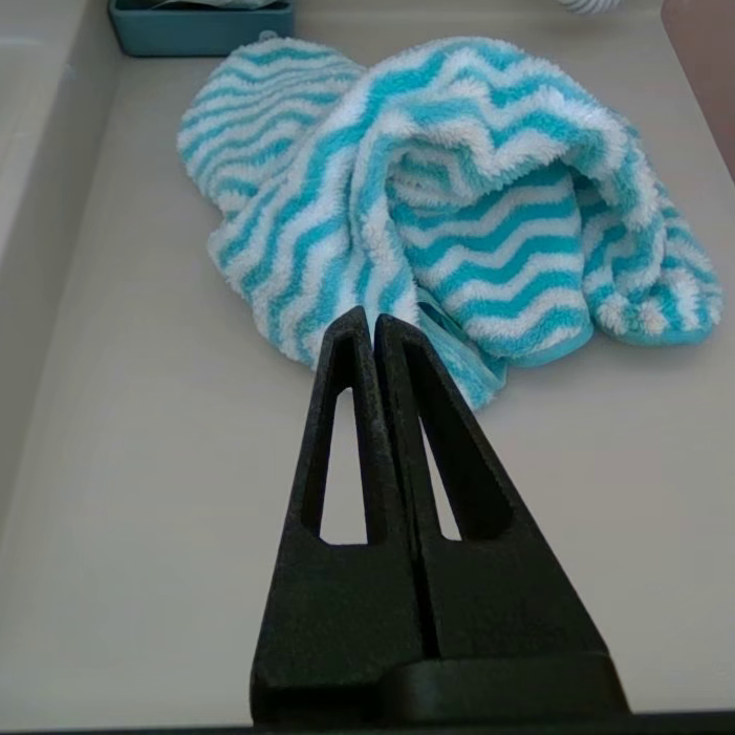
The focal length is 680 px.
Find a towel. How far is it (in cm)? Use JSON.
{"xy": [435, 191], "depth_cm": 28.1}
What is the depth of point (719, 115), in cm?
49.6
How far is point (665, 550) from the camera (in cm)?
27.1
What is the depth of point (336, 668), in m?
0.069
